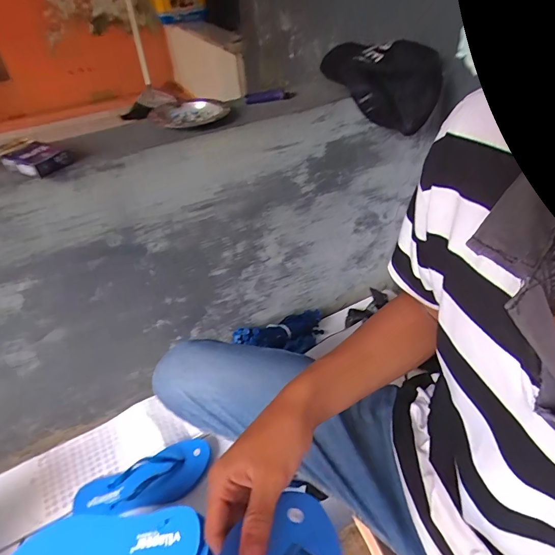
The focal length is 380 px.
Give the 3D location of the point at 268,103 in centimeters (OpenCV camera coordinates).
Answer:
(-1.4, -28.3, 61.4)

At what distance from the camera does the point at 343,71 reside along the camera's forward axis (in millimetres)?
624

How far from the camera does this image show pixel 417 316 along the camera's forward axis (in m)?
0.419

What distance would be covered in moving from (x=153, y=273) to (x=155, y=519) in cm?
35.6

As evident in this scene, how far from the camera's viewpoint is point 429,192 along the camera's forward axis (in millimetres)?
292

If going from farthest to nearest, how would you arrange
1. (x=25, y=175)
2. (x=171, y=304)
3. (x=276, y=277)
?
(x=276, y=277) > (x=171, y=304) > (x=25, y=175)

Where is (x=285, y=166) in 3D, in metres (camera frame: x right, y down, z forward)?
(0.014, -0.186, 0.633)

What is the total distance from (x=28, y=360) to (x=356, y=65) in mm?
722

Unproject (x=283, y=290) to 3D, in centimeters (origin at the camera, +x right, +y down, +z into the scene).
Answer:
(1.4, 2.8, 81.5)

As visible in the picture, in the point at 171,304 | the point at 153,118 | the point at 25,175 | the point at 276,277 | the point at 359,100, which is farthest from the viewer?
the point at 276,277

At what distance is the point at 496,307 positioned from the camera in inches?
9.47

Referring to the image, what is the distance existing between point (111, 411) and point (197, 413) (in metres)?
0.355

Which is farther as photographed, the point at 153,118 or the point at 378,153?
the point at 378,153

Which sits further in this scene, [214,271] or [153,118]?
[214,271]

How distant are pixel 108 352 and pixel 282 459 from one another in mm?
490

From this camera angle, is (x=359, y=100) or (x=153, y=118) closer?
(x=153, y=118)

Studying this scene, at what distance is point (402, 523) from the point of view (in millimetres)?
421

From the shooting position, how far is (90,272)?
0.573 metres

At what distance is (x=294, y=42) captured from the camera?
0.981m

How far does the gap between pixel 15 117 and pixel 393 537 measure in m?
2.194

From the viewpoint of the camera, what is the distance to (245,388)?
1.657 feet

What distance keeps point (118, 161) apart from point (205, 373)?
0.307m

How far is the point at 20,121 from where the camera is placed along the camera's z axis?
1749 millimetres
